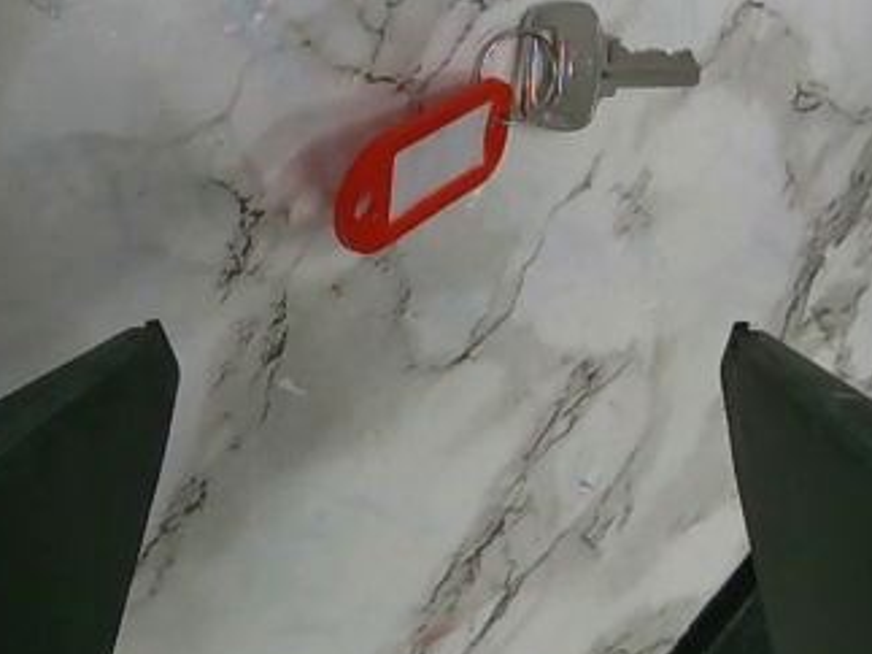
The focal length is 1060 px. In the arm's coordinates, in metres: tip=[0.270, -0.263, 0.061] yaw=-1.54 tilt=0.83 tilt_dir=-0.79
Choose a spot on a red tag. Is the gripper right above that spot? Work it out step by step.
Red tag: pixel (419, 166)
Where the gripper would land: (287, 263)
Offset right in the image ≈ 0.023 m
Offset up in the image ≈ 0.014 m
Image right, in the arm's axes = (cos(yaw), sin(yaw)) = (cos(-1.54), sin(-1.54)) = (0.031, -1.000)
Image up, in the arm's axes = (-sin(yaw), cos(yaw)) = (1.000, 0.031)
Move = offset right × image right + offset up × image up = 0.023 × (0.031, -1.000) + 0.014 × (1.000, 0.031) = (0.015, -0.023) m
Target = tip + move = (0.270, -0.263) + (0.015, -0.023) = (0.285, -0.286) m
Length of the move = √(0.015² + (-0.023)²) = 0.027 m
Lined up (within 0.02 m)? 0.027 ≥ 0.02, so no
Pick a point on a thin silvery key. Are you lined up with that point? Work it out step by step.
Thin silvery key: pixel (595, 66)
Where the gripper would land: (287, 263)
Offset right in the image ≈ 0.068 m
Offset up in the image ≈ 0.026 m
Image right, in the arm's axes = (cos(yaw), sin(yaw)) = (cos(-1.54), sin(-1.54)) = (0.031, -1.000)
Image up, in the arm's axes = (-sin(yaw), cos(yaw)) = (1.000, 0.031)
Move = offset right × image right + offset up × image up = 0.068 × (0.031, -1.000) + 0.026 × (1.000, 0.031) = (0.028, -0.067) m
Target = tip + move = (0.270, -0.263) + (0.028, -0.067) = (0.298, -0.330) m
Length of the move = √(0.028² + (-0.067)²) = 0.073 m
Lined up (within 0.02 m)? 0.073 ≥ 0.02, so no
